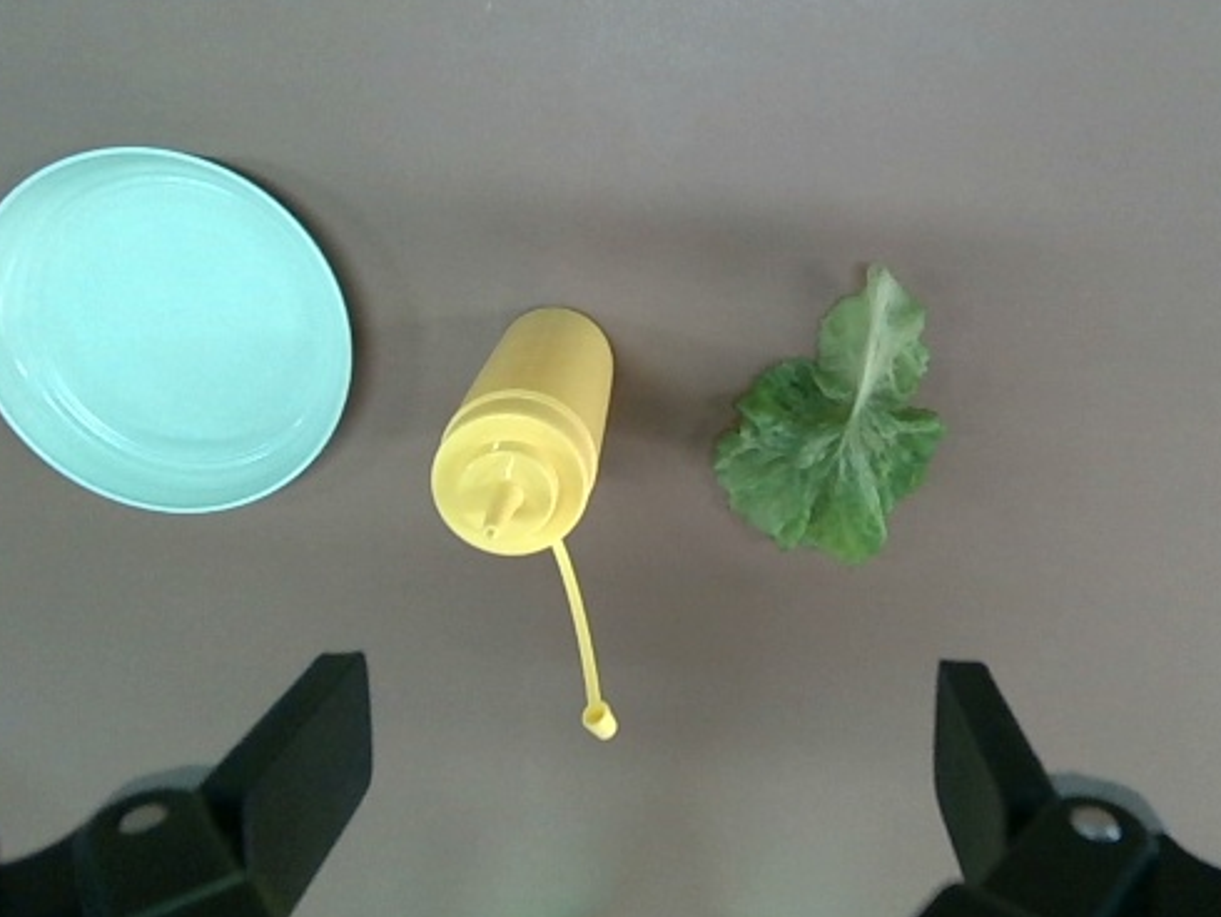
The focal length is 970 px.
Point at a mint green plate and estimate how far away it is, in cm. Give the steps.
Pixel: (158, 320)
Endpoints: (16, 187), (300, 471)
Size in pixels = √((300 − 16)² + (471 − 187)²) = 402 px
Actual size ≈ 20.0 cm
Depth = focal length × actual size / size in pixels = 970 × 20.0 / 402 = 48.3 cm
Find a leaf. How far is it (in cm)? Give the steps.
Pixel: (828, 444)
Endpoints: (773, 535), (914, 303)
Size in pixels = √((914 − 773)² + (535 − 303)²) = 271 px
Actual size ≈ 15.6 cm
Depth = focal length × actual size / size in pixels = 970 × 15.6 / 271 = 55.8 cm
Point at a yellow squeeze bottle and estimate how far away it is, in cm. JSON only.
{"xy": [524, 439], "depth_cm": 37.5}
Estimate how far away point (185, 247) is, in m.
0.510
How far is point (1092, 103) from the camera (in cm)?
50.4
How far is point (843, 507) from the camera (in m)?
0.547
